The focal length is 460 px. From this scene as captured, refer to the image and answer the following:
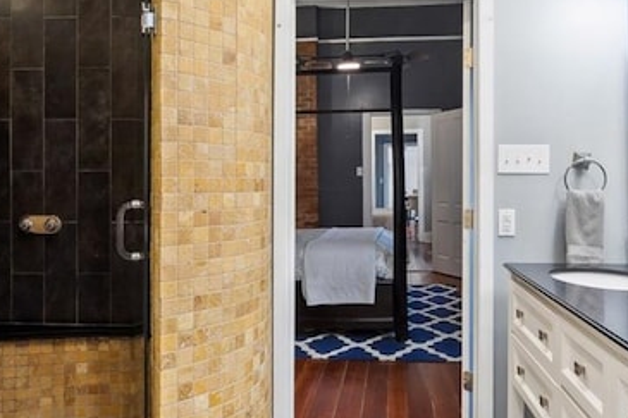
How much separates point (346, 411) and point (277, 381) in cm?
58

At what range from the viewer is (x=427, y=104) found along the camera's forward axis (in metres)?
5.69

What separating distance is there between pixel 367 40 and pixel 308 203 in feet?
6.71

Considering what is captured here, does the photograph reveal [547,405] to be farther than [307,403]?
No

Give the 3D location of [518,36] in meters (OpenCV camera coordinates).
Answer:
(0.89, -0.75, 1.89)

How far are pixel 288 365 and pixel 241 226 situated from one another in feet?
2.85

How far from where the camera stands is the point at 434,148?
5709mm

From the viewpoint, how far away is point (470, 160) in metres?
2.08

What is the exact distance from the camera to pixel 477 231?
2.00 metres

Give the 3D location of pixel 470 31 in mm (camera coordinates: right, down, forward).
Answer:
(723, -815, 2019)

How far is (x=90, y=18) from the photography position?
233 cm

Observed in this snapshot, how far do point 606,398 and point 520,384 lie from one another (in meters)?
0.66

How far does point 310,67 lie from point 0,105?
2381mm

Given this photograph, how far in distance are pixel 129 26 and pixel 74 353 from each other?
1.56 meters

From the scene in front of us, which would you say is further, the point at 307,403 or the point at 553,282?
the point at 307,403

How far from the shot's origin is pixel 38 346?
2.29m

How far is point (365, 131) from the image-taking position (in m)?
5.71

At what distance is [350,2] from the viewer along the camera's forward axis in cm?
224

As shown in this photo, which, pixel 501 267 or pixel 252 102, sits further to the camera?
pixel 501 267

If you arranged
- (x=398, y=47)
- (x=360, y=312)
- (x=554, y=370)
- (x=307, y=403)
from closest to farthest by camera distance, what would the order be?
(x=554, y=370) → (x=307, y=403) → (x=360, y=312) → (x=398, y=47)

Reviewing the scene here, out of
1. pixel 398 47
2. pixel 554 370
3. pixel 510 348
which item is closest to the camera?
pixel 554 370

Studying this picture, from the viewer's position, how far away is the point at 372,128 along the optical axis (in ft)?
19.3

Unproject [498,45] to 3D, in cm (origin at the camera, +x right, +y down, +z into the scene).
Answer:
(80, -71, 191)
